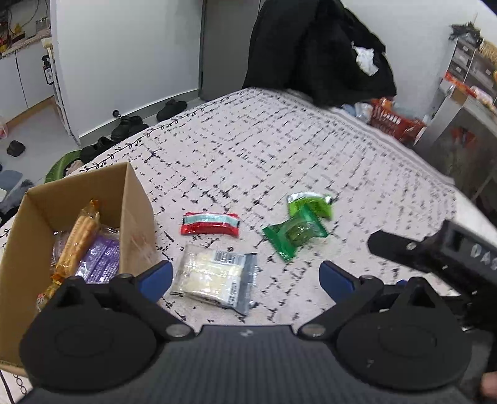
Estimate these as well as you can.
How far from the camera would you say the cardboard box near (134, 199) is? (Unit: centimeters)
20.1
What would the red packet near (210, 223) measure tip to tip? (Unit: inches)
2.9
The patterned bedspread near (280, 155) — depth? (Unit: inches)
15.8
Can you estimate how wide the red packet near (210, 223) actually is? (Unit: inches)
1.0
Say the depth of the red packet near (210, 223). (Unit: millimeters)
283
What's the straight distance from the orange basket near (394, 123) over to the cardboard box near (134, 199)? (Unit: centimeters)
61.8
